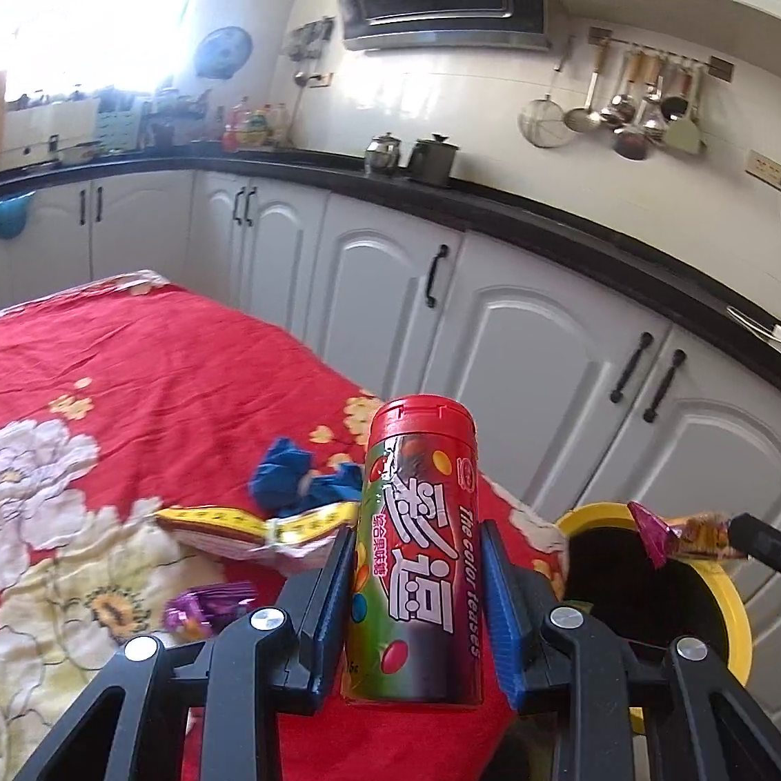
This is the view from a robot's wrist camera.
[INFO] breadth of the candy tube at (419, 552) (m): 0.031
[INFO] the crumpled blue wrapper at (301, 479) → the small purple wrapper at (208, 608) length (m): 0.108
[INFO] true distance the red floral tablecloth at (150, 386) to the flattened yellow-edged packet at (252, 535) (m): 0.217
